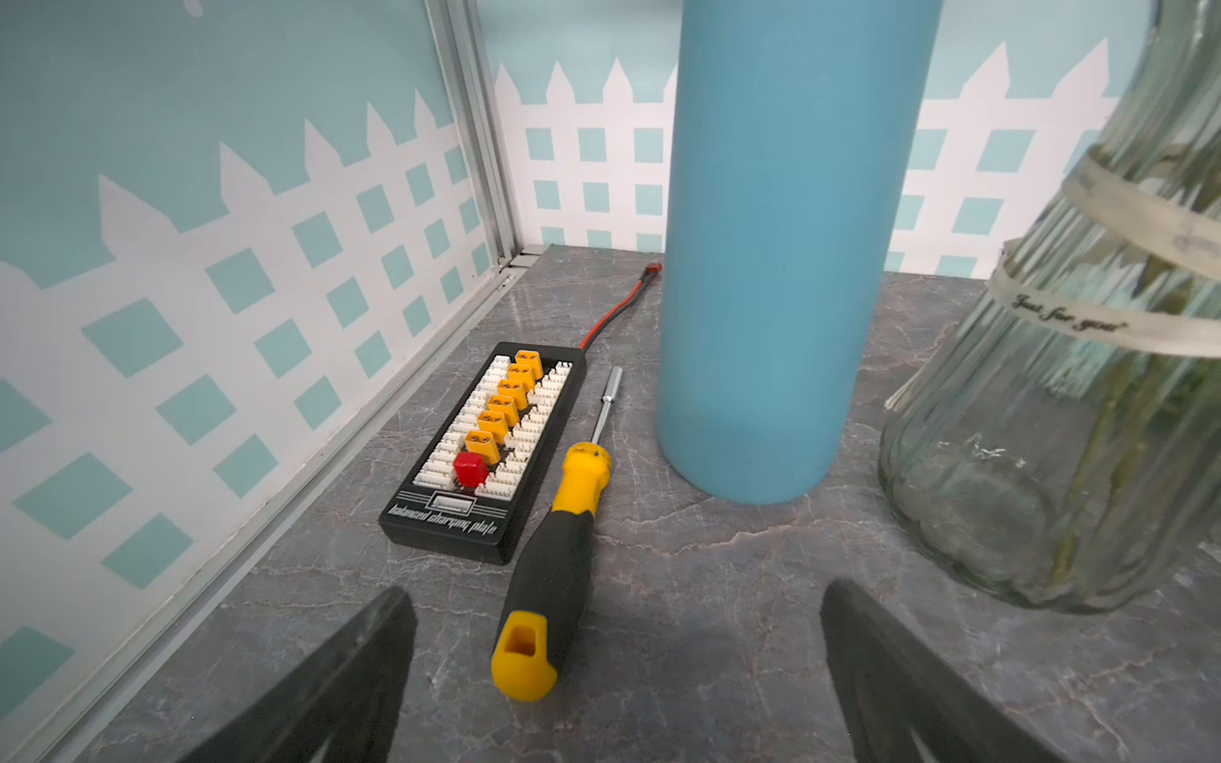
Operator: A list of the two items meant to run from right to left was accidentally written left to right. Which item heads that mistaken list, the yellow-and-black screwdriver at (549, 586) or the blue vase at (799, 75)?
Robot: the yellow-and-black screwdriver
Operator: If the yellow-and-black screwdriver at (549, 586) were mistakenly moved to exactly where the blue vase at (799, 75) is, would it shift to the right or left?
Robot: right
